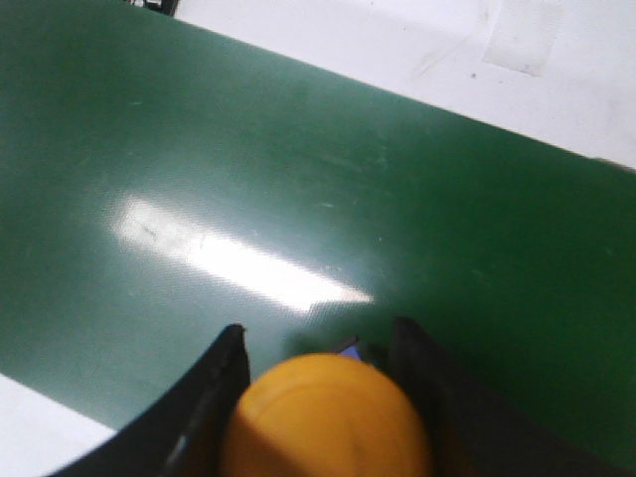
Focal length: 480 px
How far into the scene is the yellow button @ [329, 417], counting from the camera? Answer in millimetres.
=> 85 mm.
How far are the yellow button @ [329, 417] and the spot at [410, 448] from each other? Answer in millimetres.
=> Estimated: 15 mm.
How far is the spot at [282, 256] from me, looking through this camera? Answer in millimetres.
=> Maybe 178 mm.
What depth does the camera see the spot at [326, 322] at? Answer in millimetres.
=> Depth: 172 mm.
